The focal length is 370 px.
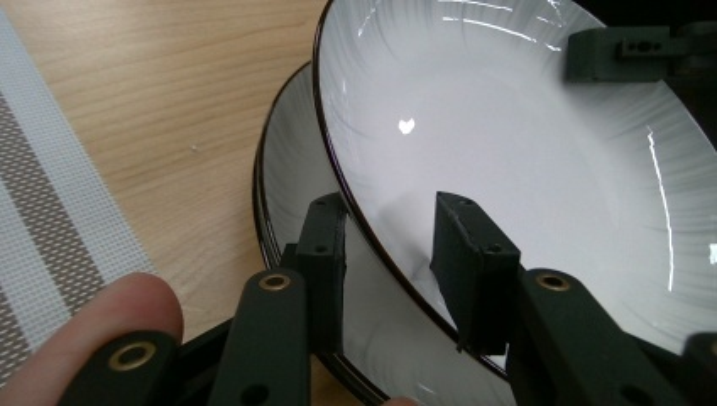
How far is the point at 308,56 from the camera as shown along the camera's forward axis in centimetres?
22.1

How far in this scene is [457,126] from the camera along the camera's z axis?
0.176m

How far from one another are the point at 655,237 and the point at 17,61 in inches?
11.52

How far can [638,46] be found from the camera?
16.7 cm

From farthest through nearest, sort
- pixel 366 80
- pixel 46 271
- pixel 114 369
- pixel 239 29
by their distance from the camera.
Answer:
pixel 239 29
pixel 366 80
pixel 46 271
pixel 114 369

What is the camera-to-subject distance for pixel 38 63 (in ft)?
0.498

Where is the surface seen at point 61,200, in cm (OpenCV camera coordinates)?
(-10.5, -0.1, 12.8)

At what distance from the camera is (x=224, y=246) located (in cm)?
14.3

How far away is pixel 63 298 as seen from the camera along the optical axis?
4.50 inches

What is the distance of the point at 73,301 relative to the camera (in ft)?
0.376

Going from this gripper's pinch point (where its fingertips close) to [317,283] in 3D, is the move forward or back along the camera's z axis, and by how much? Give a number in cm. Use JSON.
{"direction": "back", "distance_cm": 4.1}

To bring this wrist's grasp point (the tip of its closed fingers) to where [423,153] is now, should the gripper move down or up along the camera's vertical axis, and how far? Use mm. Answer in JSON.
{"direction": "up", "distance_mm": 30}

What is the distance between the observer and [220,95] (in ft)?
0.591

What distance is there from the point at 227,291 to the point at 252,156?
0.210 feet

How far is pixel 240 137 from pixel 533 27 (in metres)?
0.156

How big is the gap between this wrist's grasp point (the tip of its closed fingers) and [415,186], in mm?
41

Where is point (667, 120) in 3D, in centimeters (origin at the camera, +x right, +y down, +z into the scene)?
(15.7, -4.2, 18.5)

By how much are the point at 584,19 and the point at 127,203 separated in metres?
0.225

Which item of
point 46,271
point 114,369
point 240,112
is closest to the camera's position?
point 114,369

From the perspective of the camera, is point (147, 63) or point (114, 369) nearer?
point (114, 369)

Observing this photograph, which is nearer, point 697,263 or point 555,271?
point 555,271

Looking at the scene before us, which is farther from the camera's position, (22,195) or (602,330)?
(22,195)

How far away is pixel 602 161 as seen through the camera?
7.50 inches

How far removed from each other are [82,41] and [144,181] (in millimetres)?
80

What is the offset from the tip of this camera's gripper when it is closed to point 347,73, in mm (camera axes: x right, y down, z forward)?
(-14, -58, 29)

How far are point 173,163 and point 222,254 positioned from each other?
4.6 centimetres

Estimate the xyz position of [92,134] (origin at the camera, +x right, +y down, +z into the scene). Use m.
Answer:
(-0.106, -0.027, 0.145)
